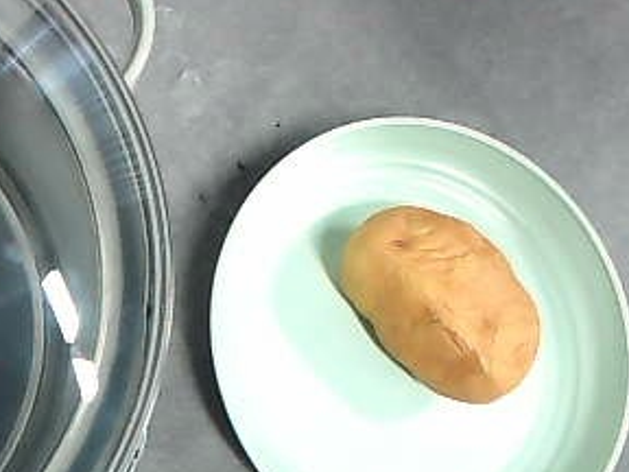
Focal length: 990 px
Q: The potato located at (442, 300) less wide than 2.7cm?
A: Nope.
